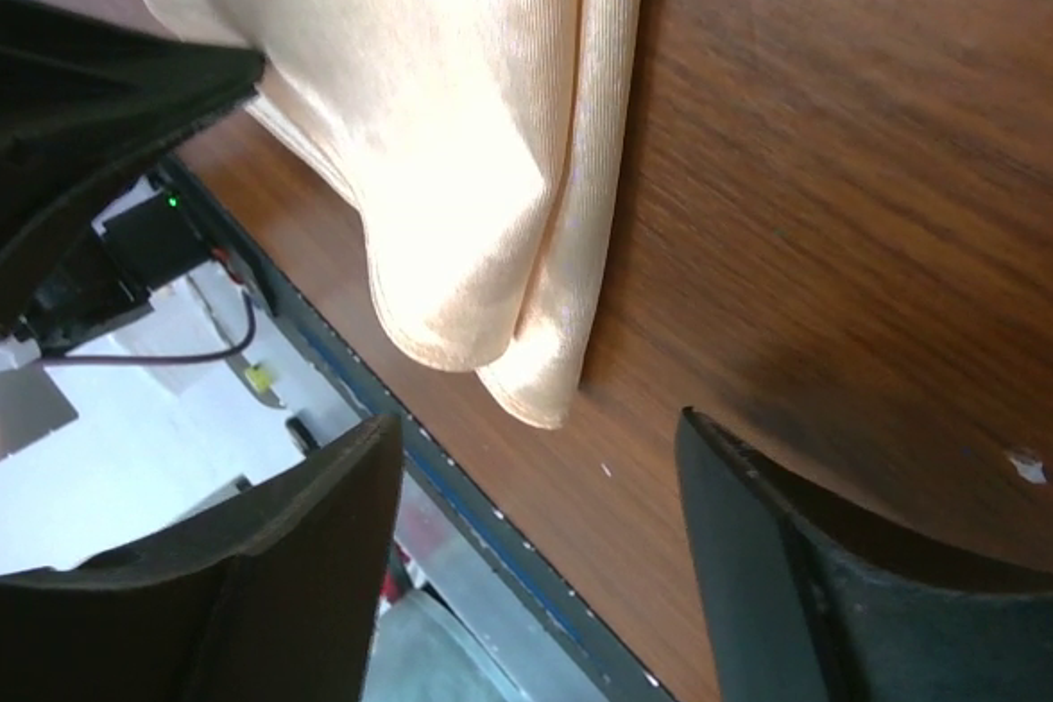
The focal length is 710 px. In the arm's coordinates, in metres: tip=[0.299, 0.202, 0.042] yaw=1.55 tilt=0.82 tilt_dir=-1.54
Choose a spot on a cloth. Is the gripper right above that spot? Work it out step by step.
Cloth: pixel (445, 40)
Spot straight below the gripper: (644, 337)
Gap right in the image ≈ -0.061 m
Gap up in the image ≈ 0.050 m
Image right, in the arm's axes = (cos(yaw), sin(yaw)) = (cos(1.55), sin(1.55)) = (0.021, 1.000)
Image up, in the arm's axes = (-sin(yaw), cos(yaw)) = (-1.000, 0.021)
Move = gap right × image right + gap up × image up = -0.061 × (0.021, 1.000) + 0.050 × (-1.000, 0.021) = (-0.051, -0.060) m
Target = tip + move = (0.299, 0.202) + (-0.051, -0.060) = (0.248, 0.142) m
Distance to move = √((-0.051)² + (-0.060)²) = 0.079 m
Lined up (within 0.02 m)? 0.079 ≥ 0.02, so no
